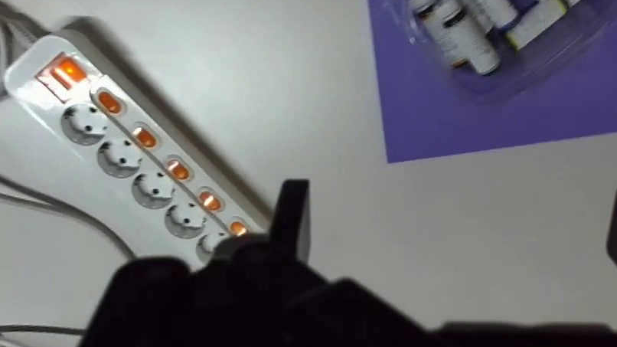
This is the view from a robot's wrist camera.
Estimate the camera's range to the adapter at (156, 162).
0.534 m.
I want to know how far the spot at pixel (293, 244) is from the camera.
0.128 m.
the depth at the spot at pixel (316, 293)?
0.097 m.
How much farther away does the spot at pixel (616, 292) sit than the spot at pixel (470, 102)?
0.092 m.
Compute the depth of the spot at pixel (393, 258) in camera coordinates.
0.613 m.
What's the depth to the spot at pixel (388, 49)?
0.522 m.
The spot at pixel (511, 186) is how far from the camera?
0.579 m.
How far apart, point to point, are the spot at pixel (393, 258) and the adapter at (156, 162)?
0.266 m.
